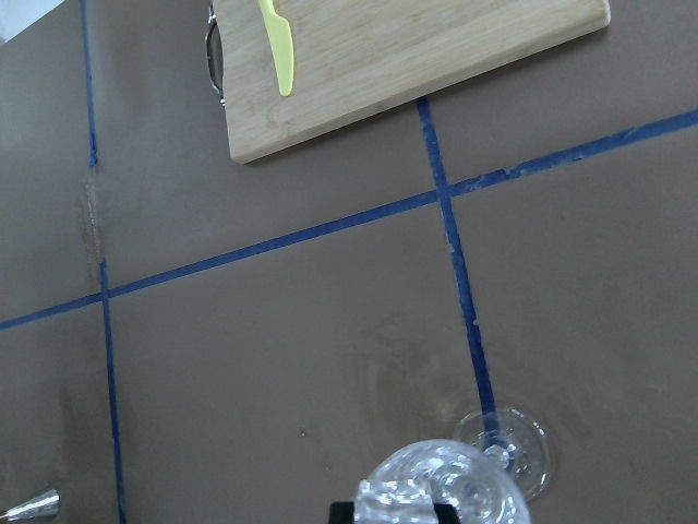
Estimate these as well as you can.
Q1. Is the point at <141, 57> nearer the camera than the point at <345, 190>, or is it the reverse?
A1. point at <345, 190>

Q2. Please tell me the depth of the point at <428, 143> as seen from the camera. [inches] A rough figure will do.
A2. 16

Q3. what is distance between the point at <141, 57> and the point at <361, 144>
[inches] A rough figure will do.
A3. 12

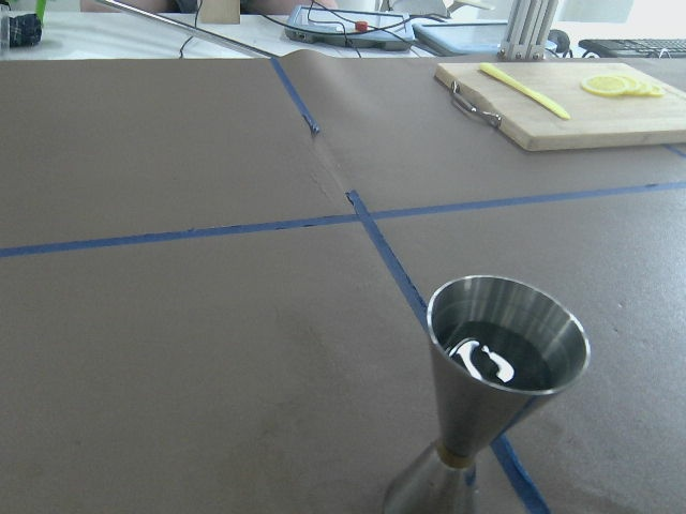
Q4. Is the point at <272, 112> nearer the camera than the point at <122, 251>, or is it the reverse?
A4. point at <122, 251>

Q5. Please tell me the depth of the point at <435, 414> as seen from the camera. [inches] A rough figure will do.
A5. 10

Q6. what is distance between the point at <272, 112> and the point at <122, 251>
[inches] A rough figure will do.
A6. 11

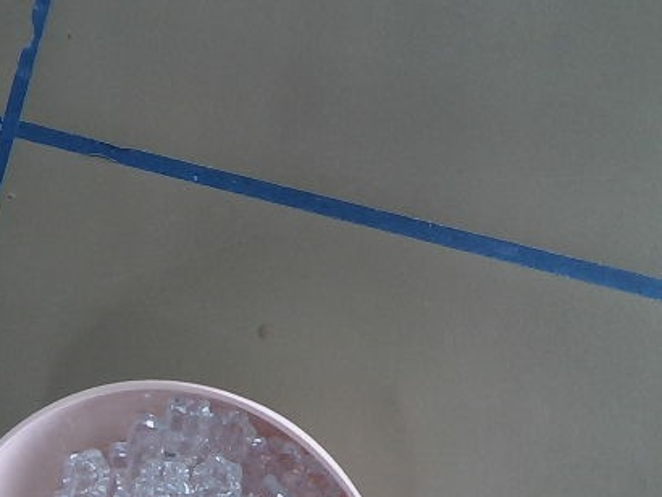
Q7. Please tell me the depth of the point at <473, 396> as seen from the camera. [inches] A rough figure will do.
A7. 15

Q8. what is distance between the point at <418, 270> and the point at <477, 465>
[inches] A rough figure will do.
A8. 4

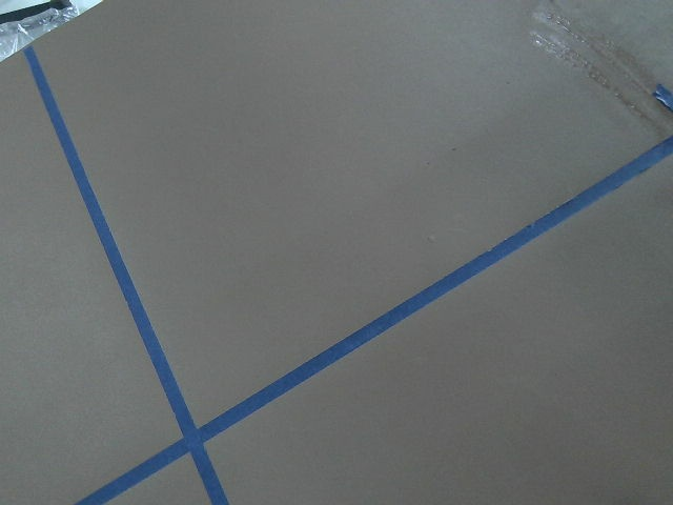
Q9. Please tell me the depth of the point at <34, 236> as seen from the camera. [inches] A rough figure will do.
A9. 16

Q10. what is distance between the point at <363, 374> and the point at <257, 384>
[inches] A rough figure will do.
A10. 3

